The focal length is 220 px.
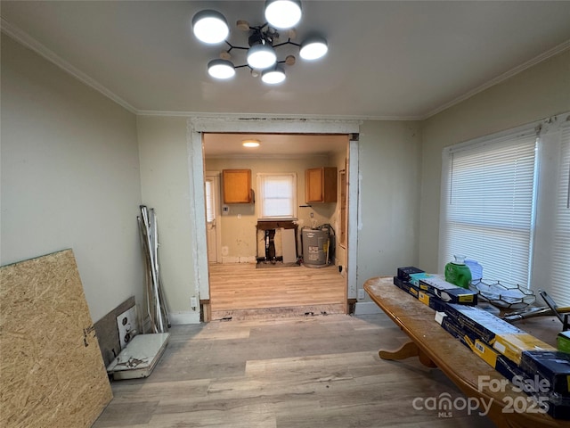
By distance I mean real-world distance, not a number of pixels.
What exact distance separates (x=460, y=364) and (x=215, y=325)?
7.61ft

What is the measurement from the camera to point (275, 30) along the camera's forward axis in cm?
119

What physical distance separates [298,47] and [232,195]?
3740mm

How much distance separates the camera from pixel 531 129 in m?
1.54

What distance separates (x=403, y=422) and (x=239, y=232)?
4.26 meters

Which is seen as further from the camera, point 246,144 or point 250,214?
point 250,214

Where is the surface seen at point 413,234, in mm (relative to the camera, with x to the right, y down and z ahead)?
(1582, 246, 2707)

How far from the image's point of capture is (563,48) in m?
1.34

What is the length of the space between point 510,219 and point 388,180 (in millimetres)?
1160

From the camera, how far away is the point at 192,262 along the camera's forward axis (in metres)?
2.52

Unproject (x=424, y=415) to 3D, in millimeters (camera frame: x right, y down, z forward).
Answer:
(923, 1336, 1459)

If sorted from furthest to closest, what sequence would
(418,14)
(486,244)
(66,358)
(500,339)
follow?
(486,244) > (66,358) > (418,14) > (500,339)

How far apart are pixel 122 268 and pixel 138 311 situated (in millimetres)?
560

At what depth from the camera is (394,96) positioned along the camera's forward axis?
79.6 inches

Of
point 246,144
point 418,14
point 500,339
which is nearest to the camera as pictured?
point 500,339

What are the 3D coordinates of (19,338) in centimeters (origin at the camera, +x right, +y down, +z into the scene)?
(-134, 62, 111)

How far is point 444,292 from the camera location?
1318 mm

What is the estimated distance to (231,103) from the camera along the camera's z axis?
2.15m

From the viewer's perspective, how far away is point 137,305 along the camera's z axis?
227 centimetres

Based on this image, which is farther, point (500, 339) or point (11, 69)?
point (11, 69)

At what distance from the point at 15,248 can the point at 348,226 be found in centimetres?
266

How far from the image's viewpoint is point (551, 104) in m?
1.43
